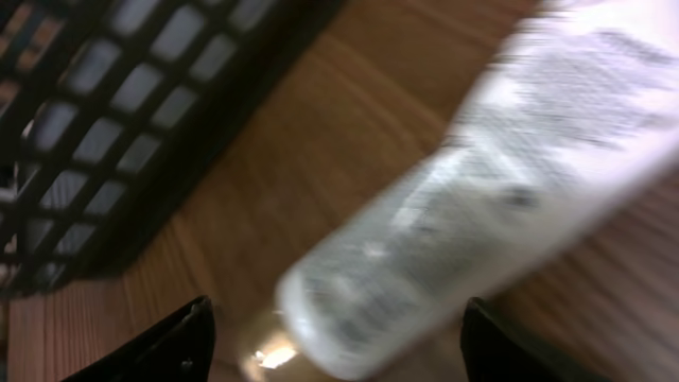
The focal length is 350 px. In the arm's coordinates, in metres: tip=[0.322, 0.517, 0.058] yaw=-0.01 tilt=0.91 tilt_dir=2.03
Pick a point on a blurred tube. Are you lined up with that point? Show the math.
Blurred tube: pixel (479, 212)
Spot straight below the gripper: (362, 316)
Gap right in the picture ≈ 0.038 m
Gap up in the picture ≈ 0.029 m
Picture right, in the arm's axes = (cos(yaw), sin(yaw)) = (cos(-0.01), sin(-0.01)) = (1.000, -0.010)
Picture up, in the arm's axes = (-sin(yaw), cos(yaw)) = (0.010, 1.000)
Move = gap right × picture right + gap up × picture up = 0.038 × (1.000, -0.010) + 0.029 × (0.010, 1.000) = (0.038, 0.029) m
New position = tip + move = (0.322, 0.517) + (0.038, 0.029) = (0.360, 0.546) m
Distance to move = √(0.038² + 0.029²) = 0.048 m
Lined up (within 0.02 m)? 0.048 ≥ 0.02, so no
